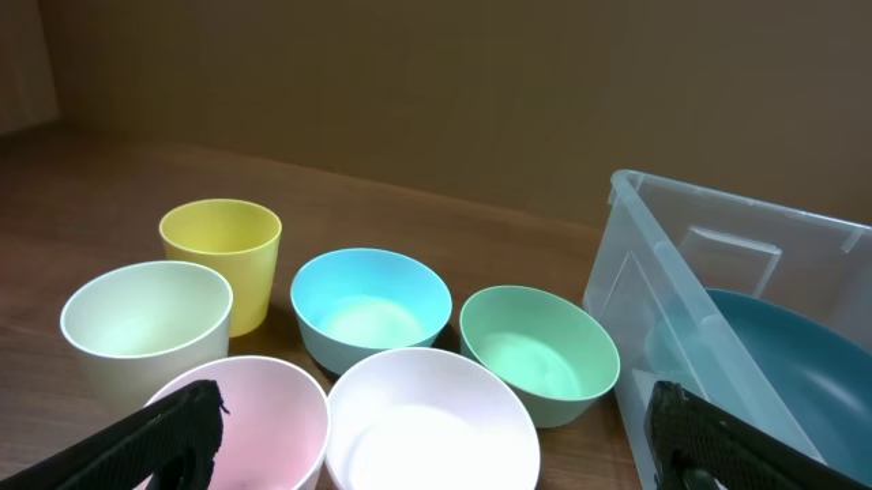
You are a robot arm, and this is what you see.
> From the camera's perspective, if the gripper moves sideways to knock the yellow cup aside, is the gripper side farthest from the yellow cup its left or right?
right
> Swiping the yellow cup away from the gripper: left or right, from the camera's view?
left
